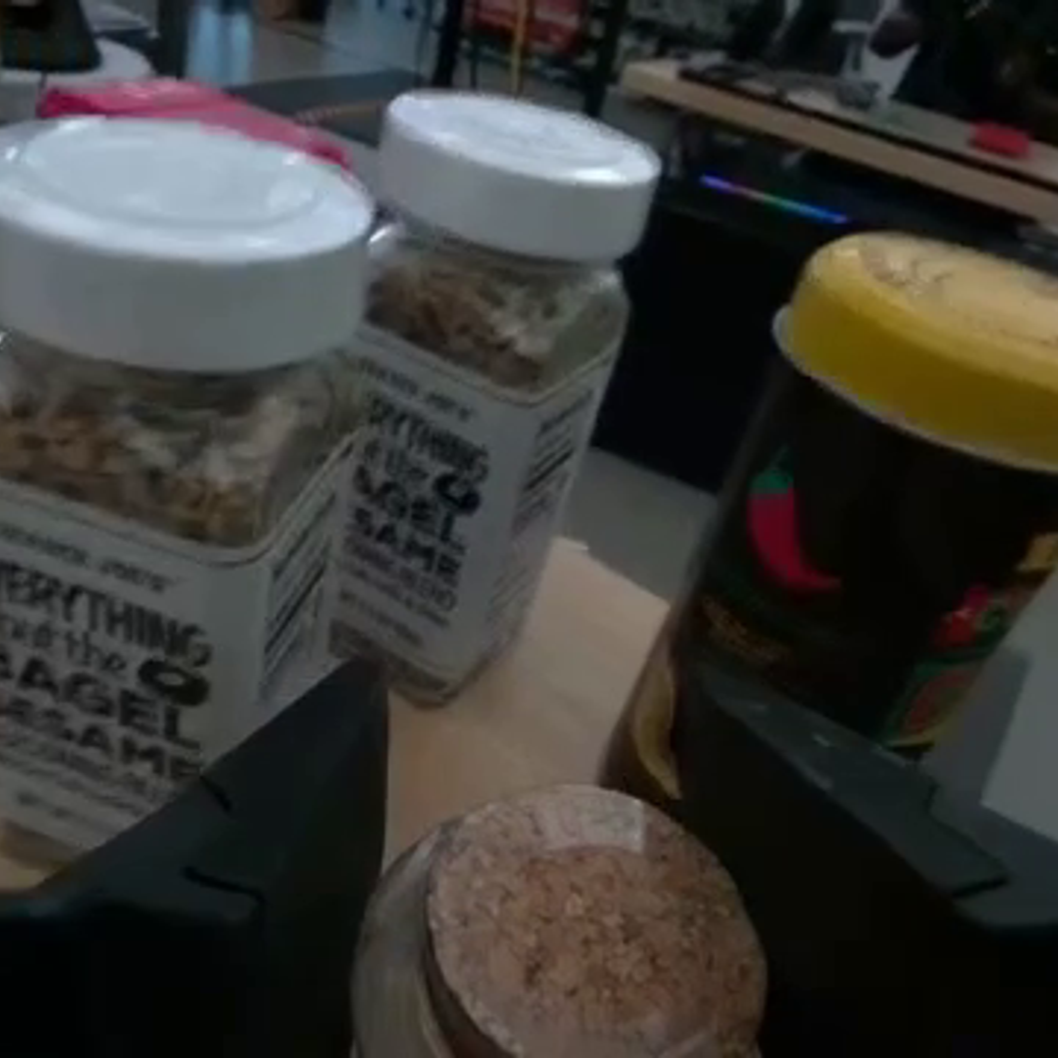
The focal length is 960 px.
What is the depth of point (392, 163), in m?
0.152
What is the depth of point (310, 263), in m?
0.103
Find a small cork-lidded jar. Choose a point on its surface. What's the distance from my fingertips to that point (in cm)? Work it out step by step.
Where the fingertips would meet: at (535, 697), depth ~ 10.9 cm
Small cork-lidded jar: at (568, 927), depth ~ 7.5 cm
Forward = object depth - fingertip depth = 7.5 - 10.9 = -3.4 cm
Right of the fingertips ~ -0.1 cm
Down from the fingertips ~ 1.2 cm
Straight-line distance = sqrt(forward**2 + right**2 + down**2) = sqrt((-3.4)**2 + (-0.1)**2 + 1.2**2) = 3.6 cm
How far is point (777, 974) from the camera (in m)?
0.080
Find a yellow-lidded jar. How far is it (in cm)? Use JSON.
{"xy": [936, 530], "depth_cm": 12.8}
